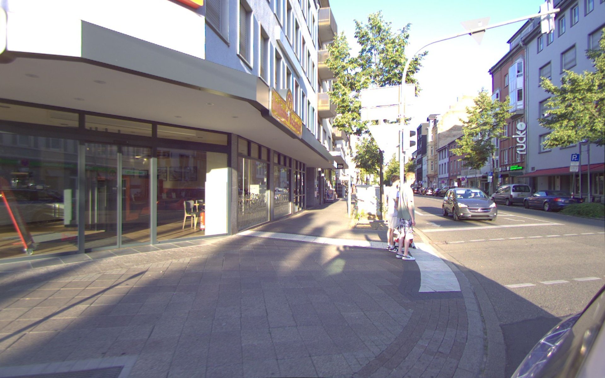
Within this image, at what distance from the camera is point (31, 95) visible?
5.35 m

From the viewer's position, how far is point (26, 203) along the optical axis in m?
10.6

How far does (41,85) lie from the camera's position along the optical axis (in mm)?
4762

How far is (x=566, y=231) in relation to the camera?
33.0 feet

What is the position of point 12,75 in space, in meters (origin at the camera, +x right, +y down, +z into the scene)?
(-4.00, -1.48, 4.38)

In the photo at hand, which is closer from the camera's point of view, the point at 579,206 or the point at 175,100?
the point at 175,100

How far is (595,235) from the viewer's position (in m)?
9.14

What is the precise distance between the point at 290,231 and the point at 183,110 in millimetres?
4397

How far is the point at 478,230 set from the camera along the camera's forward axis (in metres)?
10.7

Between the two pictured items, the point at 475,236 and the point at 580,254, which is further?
the point at 475,236

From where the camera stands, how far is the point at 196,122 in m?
7.34

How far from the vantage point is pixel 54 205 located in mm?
11517

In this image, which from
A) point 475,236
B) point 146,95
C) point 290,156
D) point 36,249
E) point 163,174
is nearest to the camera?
point 146,95

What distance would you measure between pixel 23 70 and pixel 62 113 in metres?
2.34

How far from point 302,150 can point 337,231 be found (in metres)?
4.33

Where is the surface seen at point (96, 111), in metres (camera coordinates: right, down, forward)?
(-3.99, -1.39, 6.17)

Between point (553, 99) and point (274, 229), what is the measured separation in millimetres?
17596

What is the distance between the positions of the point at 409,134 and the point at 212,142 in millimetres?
5223

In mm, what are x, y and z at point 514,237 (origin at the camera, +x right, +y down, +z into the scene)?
(6207, 1459, 8998)

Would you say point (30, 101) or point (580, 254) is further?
point (580, 254)

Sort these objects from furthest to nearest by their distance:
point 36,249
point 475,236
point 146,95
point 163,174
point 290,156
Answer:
point 163,174
point 290,156
point 475,236
point 36,249
point 146,95

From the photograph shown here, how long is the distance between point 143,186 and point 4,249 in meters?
6.50

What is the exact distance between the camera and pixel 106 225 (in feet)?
29.8
